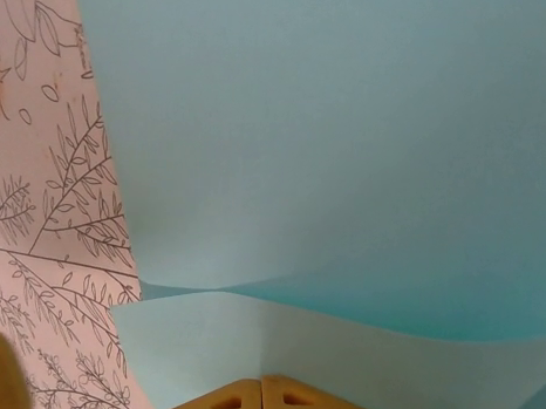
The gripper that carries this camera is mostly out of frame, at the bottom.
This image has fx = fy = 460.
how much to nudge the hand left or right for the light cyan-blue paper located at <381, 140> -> 1.6 centimeters right.
